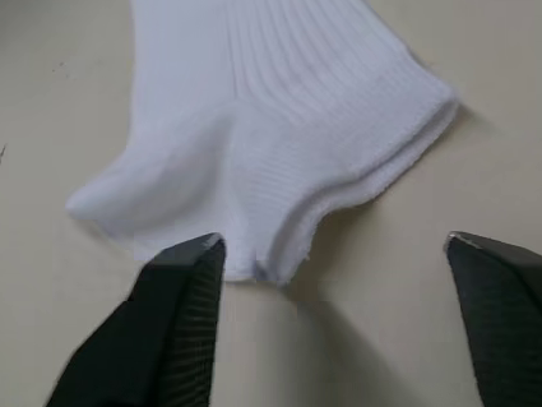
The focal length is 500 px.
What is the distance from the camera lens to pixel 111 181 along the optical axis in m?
0.14

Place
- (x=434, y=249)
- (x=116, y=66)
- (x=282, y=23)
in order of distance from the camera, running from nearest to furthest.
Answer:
(x=434, y=249), (x=282, y=23), (x=116, y=66)

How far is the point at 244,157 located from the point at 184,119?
0.04m

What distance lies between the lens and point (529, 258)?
0.07 m

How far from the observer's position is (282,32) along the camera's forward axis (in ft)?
0.48

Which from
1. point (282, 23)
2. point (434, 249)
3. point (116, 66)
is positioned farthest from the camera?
point (116, 66)

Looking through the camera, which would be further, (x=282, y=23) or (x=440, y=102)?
(x=282, y=23)

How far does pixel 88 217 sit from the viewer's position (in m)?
0.15

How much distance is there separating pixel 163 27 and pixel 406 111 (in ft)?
0.34

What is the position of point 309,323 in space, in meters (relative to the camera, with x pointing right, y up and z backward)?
(0.008, -0.025, -0.106)

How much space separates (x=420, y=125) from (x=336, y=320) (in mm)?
47

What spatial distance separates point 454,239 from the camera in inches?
3.59

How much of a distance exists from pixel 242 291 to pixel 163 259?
35 mm

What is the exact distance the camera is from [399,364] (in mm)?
93

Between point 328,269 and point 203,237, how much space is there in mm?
32

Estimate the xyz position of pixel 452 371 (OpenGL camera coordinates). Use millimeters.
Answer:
(33, -30, -88)

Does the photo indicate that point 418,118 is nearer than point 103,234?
Yes

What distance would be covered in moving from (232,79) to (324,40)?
3.0 cm

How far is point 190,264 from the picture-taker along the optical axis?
7.7cm

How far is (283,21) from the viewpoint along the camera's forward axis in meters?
0.15

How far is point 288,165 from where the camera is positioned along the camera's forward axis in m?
0.11

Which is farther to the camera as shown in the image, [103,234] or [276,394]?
[103,234]

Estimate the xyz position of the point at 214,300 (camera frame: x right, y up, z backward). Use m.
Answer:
(-0.009, -0.016, -0.085)
